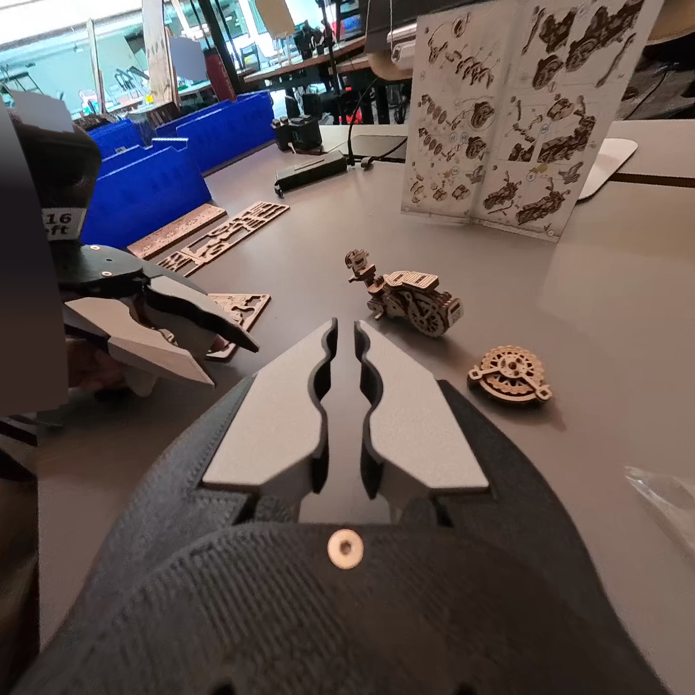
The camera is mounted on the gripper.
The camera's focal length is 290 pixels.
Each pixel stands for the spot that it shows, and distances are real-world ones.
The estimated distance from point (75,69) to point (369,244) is 681.9 centimetres.
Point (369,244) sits 34.3 centimetres from the camera.
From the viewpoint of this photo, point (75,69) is 424.1 centimetres away.
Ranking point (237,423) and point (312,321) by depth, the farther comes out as point (312,321).
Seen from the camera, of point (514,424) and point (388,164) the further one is point (388,164).
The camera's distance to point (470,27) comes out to 24.3 centimetres.
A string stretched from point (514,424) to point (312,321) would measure 18.2 centimetres.
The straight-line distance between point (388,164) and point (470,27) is 26.2 centimetres.
